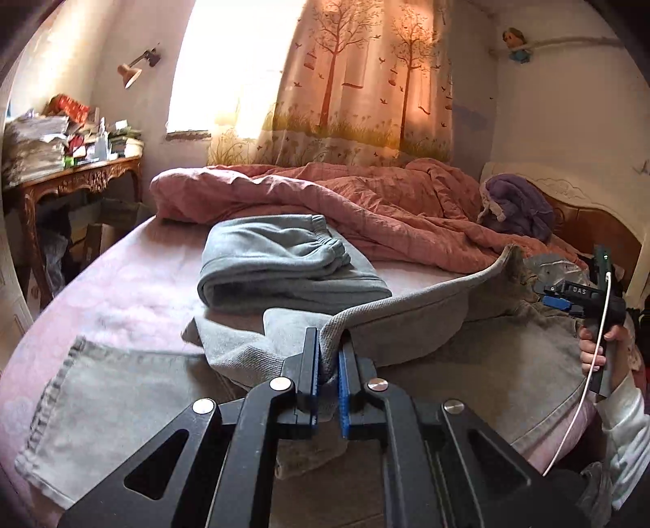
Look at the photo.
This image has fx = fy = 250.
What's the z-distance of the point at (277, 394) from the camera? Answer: 71 millimetres
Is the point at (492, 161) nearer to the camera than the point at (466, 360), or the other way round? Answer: the point at (466, 360)
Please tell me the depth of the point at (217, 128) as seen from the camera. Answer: 1061 millimetres
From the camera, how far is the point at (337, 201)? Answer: 581 millimetres
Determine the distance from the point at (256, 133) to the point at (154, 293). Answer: 1096 millimetres
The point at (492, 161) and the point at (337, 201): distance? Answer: 1761 millimetres
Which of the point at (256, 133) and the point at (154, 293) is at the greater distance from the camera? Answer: the point at (256, 133)
